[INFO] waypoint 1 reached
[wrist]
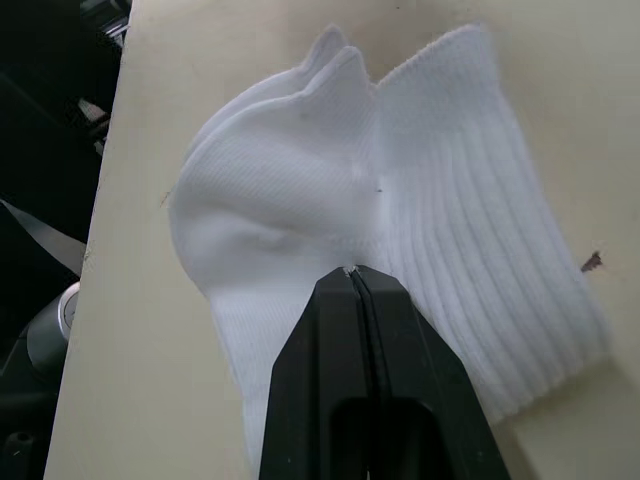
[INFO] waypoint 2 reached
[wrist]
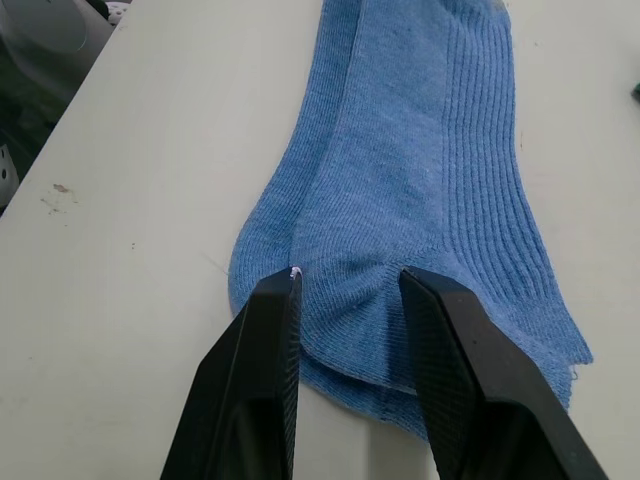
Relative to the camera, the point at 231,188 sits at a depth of 4.6 in.
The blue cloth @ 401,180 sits 4.9 in from the camera.
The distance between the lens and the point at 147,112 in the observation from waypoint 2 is 4.7 in.
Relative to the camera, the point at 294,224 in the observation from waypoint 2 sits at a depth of 4.5 in.
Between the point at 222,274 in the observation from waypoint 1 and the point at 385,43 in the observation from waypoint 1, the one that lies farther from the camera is the point at 385,43 in the observation from waypoint 1.
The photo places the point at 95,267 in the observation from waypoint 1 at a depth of 6.5 in.
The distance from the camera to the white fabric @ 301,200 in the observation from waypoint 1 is 3.9 in.
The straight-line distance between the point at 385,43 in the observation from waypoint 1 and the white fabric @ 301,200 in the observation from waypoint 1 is 3.9 in.
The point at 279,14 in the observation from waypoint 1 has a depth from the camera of 8.6 in.
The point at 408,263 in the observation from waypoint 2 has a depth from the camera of 4.2 in.
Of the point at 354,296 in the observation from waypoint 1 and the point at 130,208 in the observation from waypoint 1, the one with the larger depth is the point at 130,208 in the observation from waypoint 1.
